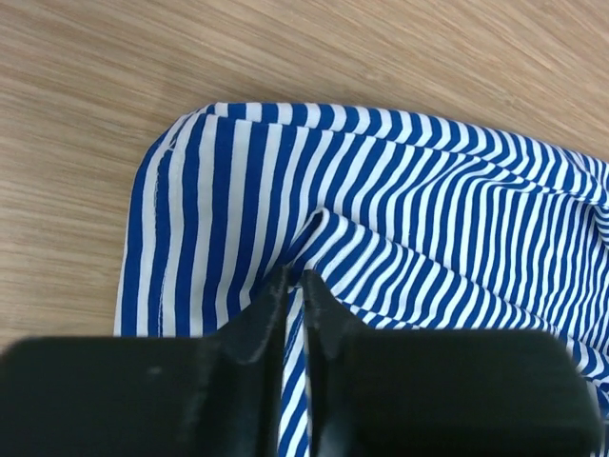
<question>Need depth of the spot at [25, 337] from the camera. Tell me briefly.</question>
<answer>The spot at [25, 337] sits about 0.125m away.</answer>
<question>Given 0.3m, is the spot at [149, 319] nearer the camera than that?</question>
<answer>Yes.</answer>
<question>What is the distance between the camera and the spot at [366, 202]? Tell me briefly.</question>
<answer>It's about 0.159m away.</answer>
